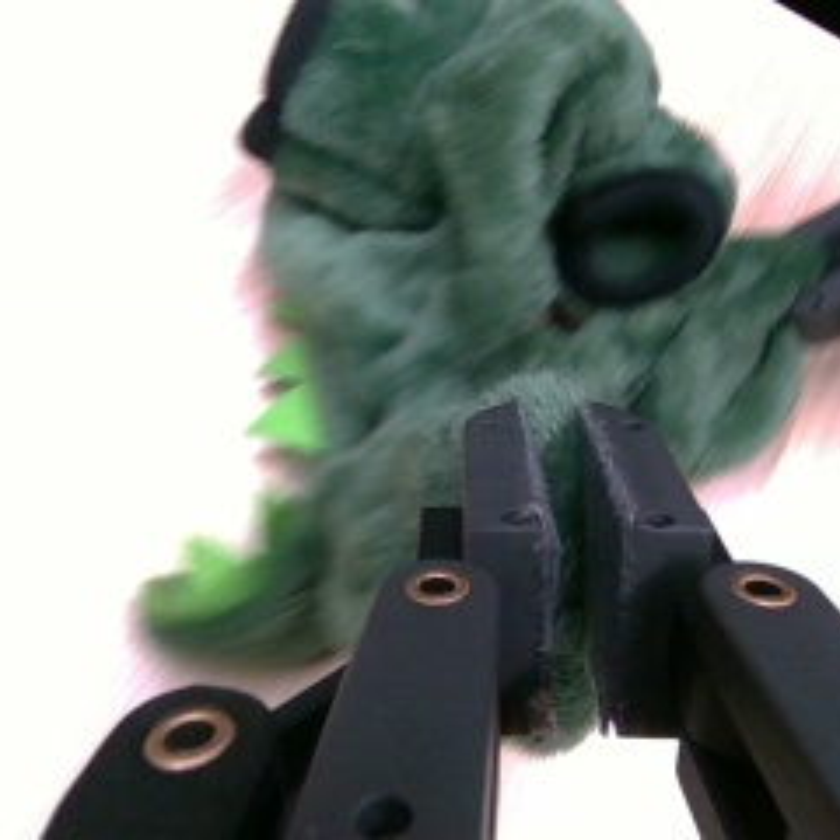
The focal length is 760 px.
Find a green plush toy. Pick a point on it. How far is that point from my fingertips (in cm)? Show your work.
Where the fingertips would meet: at (551, 470), depth ~ 11.4 cm
Green plush toy: at (505, 264), depth ~ 17.8 cm
Forward = object depth - fingertip depth = 17.8 - 11.4 = 6.4 cm
Right of the fingertips ~ -0.5 cm
Down from the fingertips ~ -4.4 cm
Straight-line distance = sqrt(forward**2 + right**2 + down**2) = sqrt(6.4**2 + (-0.5)**2 + (-4.4)**2) = 7.8 cm
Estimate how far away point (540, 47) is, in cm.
16.9
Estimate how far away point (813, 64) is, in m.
0.35
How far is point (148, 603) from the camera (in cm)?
17.4
